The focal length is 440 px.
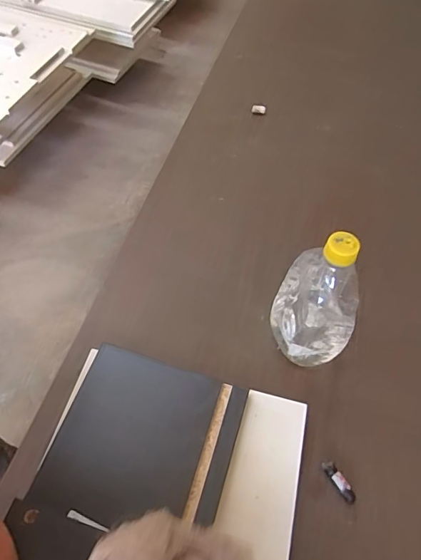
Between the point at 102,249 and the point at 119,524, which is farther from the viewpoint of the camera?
the point at 102,249

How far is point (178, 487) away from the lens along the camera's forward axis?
1.352 feet

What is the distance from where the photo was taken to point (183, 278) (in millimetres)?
603

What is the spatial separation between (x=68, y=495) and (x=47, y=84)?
1.318m

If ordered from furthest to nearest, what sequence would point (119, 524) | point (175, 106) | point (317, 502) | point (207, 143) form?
point (175, 106)
point (207, 143)
point (317, 502)
point (119, 524)

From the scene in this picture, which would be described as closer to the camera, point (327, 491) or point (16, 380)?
point (327, 491)

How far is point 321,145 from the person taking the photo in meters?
0.786

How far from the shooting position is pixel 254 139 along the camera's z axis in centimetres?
75.1

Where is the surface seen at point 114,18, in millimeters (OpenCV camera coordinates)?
(-340, -927, 1548)

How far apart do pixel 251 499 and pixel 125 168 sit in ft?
4.528

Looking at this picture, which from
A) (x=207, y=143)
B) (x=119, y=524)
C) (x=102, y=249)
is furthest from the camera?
(x=102, y=249)

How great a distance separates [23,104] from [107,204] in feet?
1.285

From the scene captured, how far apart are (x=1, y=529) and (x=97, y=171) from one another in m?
1.406

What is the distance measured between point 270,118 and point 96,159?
986 millimetres

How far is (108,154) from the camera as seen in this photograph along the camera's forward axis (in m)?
1.653

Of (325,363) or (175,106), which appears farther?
(175,106)

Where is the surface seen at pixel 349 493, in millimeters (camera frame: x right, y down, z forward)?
(144, 222, 454)

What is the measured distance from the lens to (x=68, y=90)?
1419 mm

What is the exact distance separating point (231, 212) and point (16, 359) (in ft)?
2.585

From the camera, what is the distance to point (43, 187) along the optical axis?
153.8 cm

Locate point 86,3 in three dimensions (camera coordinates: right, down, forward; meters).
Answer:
(-0.434, -0.972, 1.531)

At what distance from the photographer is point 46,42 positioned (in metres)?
1.366

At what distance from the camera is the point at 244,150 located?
74.2cm
